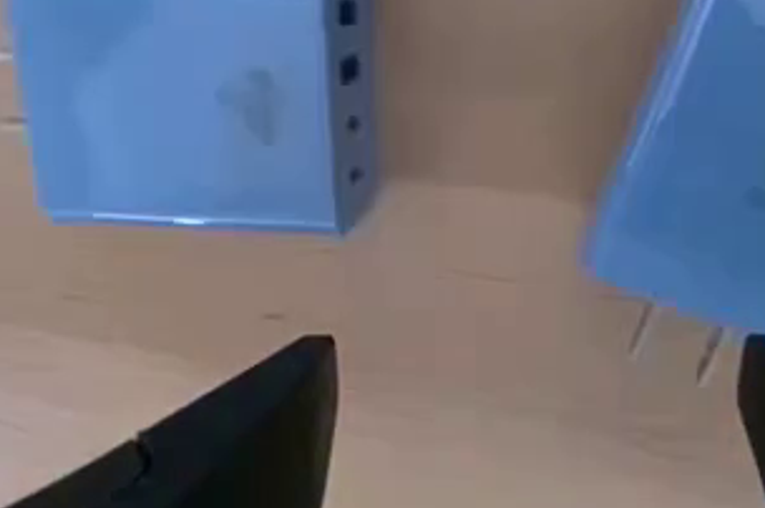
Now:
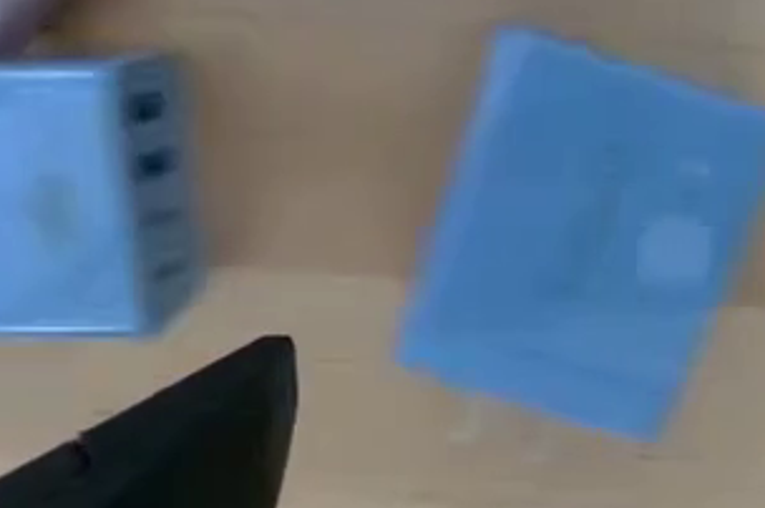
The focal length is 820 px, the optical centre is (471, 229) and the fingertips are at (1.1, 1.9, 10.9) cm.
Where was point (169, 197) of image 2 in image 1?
[359, 105]
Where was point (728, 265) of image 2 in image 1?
out of view
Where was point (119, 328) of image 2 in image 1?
[320, 224]
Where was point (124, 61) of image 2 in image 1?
out of view
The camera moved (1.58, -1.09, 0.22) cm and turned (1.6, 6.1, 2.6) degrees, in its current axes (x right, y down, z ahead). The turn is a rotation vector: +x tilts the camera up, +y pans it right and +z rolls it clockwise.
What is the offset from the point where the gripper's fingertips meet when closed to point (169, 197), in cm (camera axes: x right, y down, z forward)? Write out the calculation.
Same point in image 1: (359, 105)
Lens distortion: small
Without the rotation = (359, 105) rotated by (-1.6, -6.1, -2.6) degrees = (264, 133)
Parallax in x = 264 − 169 = 95 px
Pixels from centre = 264 − 471 = -207 px
Depth = (focal length × move right − pixels from centre × move ahead) ÷ parallax = (820 × 1.58 − (-207) × 0.22) ÷ 95 = (1295.6 − (-45.54)) ÷ 95 = 1341.14 ÷ 95 = 14.1 cm
Right of the camera = (x − centre x) × depth ÷ focal length = (169 − 471) × 14.1 ÷ 820 = -5.2 cm
Down from the camera = (y − centre y) × depth ÷ focal length = (197 − 229) × 14.1 ÷ 820 = -0.6 cm
Offset = (right, down, depth) − fingertips = (-5.2, -0.6, 14.1) − (1.1, 1.9, 10.9) = (-6.3, -2.5, 3.2) cm
Between the fingers? no
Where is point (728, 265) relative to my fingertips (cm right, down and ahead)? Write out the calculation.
Same point in image 1: out of view, so can't triangulate
Estimated depth ≈ 11.8 cm
Right of the camera = (x − centre x) × depth ÷ focal length = (728 − 471) × 11.8 ÷ 820 = 3.7 cm
Down from the camera = (y − centre y) × depth ÷ focal length = (265 − 229) × 11.8 ÷ 820 = 0.5 cm
Offset = (right, down, depth) − fingertips = (3.7, 0.5, 11.8) − (1.1, 1.9, 10.9) = (2.6, -1.4, 0.9) cm
Between the fingers? maybe
